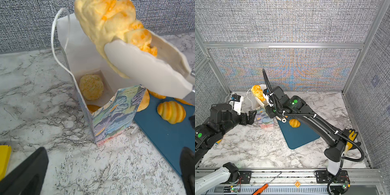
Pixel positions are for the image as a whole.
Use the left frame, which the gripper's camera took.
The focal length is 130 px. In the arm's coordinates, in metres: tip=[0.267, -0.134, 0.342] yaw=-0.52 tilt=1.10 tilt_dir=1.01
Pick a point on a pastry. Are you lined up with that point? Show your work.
Pastry: pixel (105, 10)
Where the gripper would land, going straight down: (100, 176)
Error right in the image ≈ -0.009 m, after correcting for the viewing angle (in raw pixels, the point is right of the landing spot)
Error up in the image ≈ 0.110 m
Image right, in the arm's axes = (cos(yaw), sin(yaw)) = (cos(-0.52), sin(-0.52)) = (0.868, -0.497)
Image up, in the arm's axes = (-sin(yaw), cos(yaw)) = (0.497, 0.868)
Move = error right × image right + error up × image up = -0.009 × (0.868, -0.497) + 0.110 × (0.497, 0.868) = (0.047, 0.100) m
Target = tip + move = (0.267, -0.134) + (0.047, 0.100) = (0.314, -0.034) m
Distance to move = √(0.047² + 0.100²) = 0.110 m
Lined up (within 0.02 m)? 0.110 ≥ 0.02, so no
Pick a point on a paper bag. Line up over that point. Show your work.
Paper bag: pixel (113, 116)
Where the gripper would land, going straight down: (100, 176)
Error right in the image ≈ 0.019 m
Error up in the image ≈ 0.085 m
Image right, in the arm's axes = (cos(yaw), sin(yaw)) = (cos(-0.52), sin(-0.52)) = (0.868, -0.497)
Image up, in the arm's axes = (-sin(yaw), cos(yaw)) = (0.497, 0.868)
Move = error right × image right + error up × image up = 0.019 × (0.868, -0.497) + 0.085 × (0.497, 0.868) = (0.059, 0.064) m
Target = tip + move = (0.267, -0.134) + (0.059, 0.064) = (0.326, -0.070) m
Distance to move = √(0.059² + 0.064²) = 0.087 m
Lined up before moving (within 0.02 m)? 0.087 ≥ 0.02, so no
